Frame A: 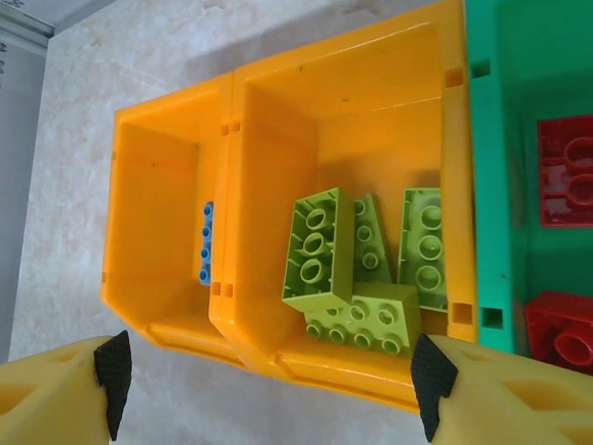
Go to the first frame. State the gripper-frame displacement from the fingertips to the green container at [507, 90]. The green container at [507, 90] is 0.093m to the right, 0.045m up and 0.090m forward.
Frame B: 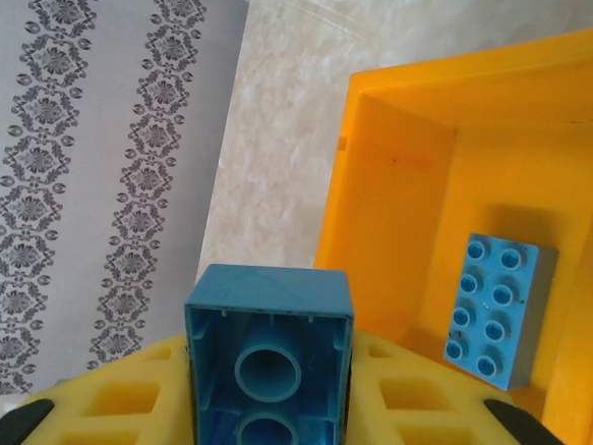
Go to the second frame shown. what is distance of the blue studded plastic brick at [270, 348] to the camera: Estimated at 0.076m.
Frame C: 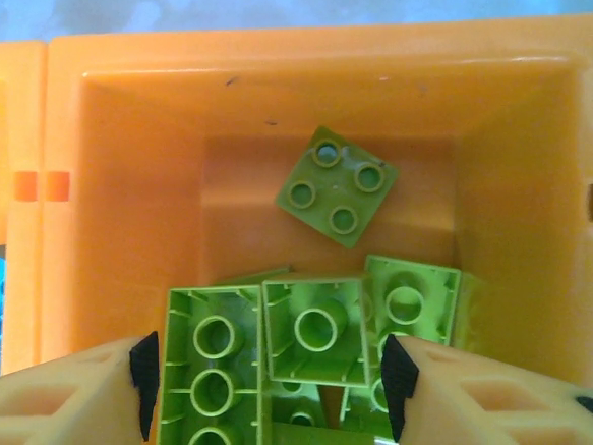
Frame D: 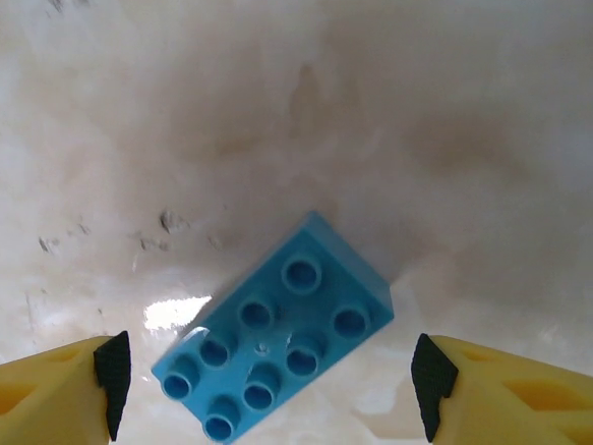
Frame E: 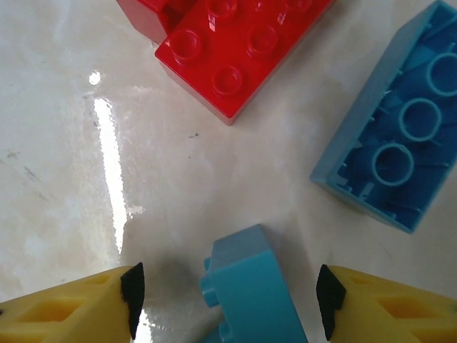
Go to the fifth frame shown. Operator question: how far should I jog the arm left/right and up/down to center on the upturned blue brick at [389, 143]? 0.049m to the right and 0.043m up in the gripper frame.
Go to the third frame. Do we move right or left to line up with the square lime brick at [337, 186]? Easy: right.
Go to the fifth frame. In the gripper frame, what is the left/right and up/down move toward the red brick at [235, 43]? Needs 0.002m to the right and 0.071m up to point at the red brick at [235, 43].
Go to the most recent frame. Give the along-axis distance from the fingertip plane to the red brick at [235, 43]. Roughly 0.029m.
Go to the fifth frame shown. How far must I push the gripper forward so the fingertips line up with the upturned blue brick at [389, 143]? I'd say 0.013m.
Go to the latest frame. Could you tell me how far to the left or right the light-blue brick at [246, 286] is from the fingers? Something like 0.004m to the right.
